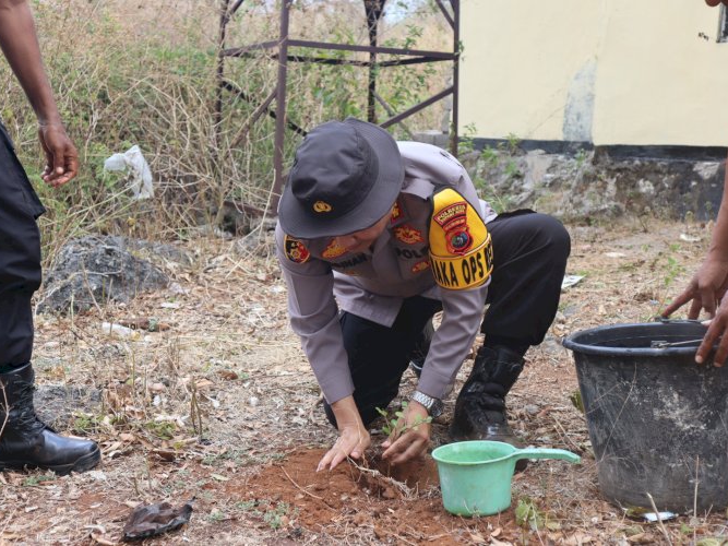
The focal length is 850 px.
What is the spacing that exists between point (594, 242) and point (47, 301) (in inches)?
153

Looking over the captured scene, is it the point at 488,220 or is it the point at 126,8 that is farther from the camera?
the point at 126,8

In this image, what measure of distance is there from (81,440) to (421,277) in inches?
48.1

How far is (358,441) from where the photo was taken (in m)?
2.57

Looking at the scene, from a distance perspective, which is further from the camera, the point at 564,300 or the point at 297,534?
the point at 564,300

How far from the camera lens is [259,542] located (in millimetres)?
2247

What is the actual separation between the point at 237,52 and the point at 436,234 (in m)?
4.70

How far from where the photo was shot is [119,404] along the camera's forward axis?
3053mm

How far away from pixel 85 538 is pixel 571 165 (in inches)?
232

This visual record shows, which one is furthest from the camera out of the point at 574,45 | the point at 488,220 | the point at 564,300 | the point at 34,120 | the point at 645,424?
the point at 574,45

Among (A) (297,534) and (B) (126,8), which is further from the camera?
(B) (126,8)

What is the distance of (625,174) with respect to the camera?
22.9 feet

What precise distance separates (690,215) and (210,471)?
16.3 ft

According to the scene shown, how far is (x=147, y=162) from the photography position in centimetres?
641

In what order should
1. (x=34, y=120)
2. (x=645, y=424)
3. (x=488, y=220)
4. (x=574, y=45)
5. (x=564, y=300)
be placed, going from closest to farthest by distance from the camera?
(x=645, y=424), (x=488, y=220), (x=564, y=300), (x=34, y=120), (x=574, y=45)

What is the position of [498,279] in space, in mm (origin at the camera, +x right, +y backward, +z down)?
(460, -2920, 21)

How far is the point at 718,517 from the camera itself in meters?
2.27

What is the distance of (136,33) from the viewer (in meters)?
7.03

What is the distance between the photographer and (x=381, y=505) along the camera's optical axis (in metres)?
2.45

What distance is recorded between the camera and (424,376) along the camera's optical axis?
258 centimetres

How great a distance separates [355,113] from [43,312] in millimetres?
3319

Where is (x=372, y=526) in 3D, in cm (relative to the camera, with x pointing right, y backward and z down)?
(2, -230, 68)

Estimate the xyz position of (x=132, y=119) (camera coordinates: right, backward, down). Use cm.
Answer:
(-176, -654, -117)
